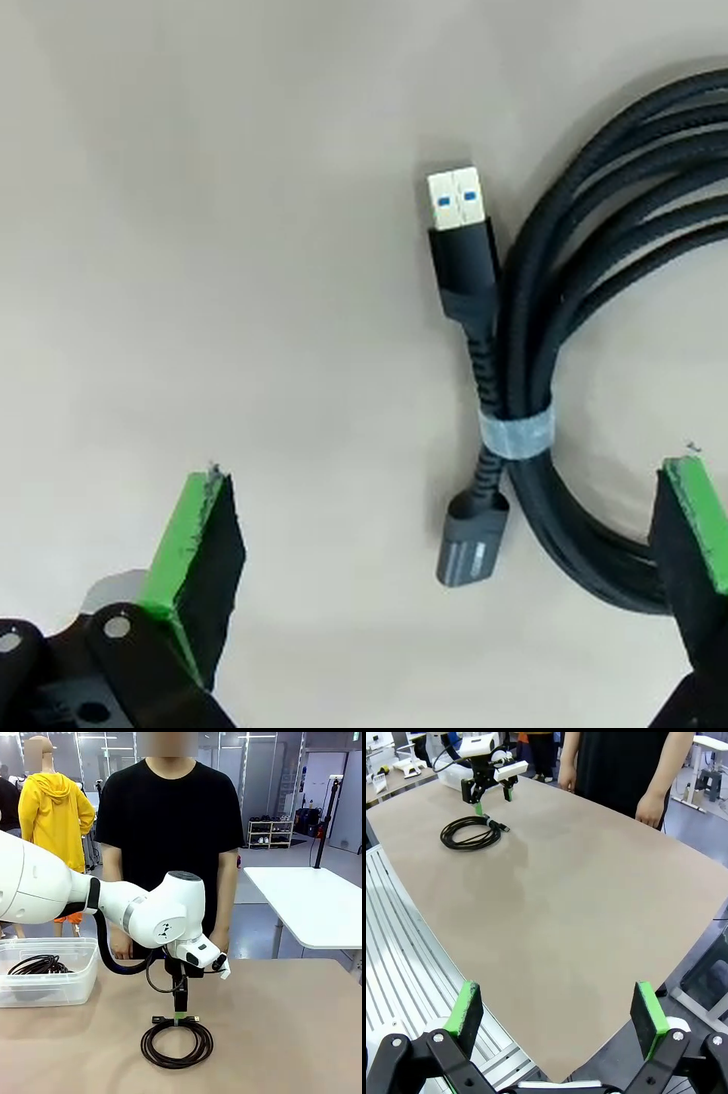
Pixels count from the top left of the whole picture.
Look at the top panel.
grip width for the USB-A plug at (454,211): 1.4cm.
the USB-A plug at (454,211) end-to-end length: 3.8cm.
